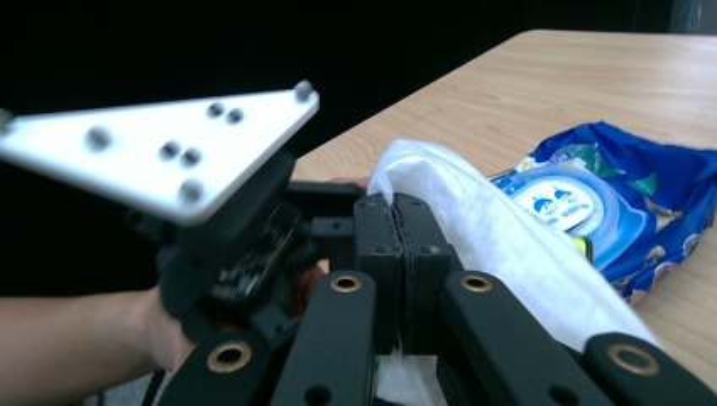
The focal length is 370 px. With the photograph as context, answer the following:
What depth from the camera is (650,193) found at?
0.814 feet

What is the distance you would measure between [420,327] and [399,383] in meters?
0.02

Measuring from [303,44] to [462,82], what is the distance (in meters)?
0.56

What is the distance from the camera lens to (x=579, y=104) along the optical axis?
0.38m

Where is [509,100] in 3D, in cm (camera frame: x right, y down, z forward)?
(17.7, -11.9, 42.6)

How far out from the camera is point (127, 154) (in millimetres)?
96

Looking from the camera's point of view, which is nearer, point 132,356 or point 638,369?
point 638,369

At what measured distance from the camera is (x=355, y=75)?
3.464 feet

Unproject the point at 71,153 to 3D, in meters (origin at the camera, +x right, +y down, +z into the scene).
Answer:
(-0.074, -0.013, 0.095)

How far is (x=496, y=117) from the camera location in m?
0.41

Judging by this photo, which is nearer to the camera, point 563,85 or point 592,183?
point 592,183

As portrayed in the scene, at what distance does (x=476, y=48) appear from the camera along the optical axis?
4.248 ft

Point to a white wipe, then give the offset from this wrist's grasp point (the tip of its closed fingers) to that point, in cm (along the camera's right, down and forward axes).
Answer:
[472,229], offset (2.5, 0.1, -0.4)

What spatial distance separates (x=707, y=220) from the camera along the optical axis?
0.678 ft

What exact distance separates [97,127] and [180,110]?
0.02 meters

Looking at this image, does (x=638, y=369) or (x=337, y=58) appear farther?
(x=337, y=58)

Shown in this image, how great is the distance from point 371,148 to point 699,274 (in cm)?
31.6

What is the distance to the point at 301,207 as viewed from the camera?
0.17 metres
